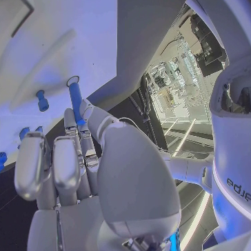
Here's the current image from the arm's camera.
Which is closer to where the photo was taken from, the slim blue peg at pixel (75, 98) or the point at (127, 41)?
1: the point at (127, 41) 2: the slim blue peg at pixel (75, 98)
=> 2
How far off is the point at (68, 52) from the slim blue peg at pixel (75, 98)?
1: 2.0 inches 2: 4.4 inches 3: 0.9 inches
=> 1
the camera and the point at (68, 52) less than 1 inch apart?
1: Yes 2: No
=> 2
Which of the point at (101, 102) and the point at (69, 85) is at the front, depth-wise?
1: the point at (69, 85) 2: the point at (101, 102)
=> 1
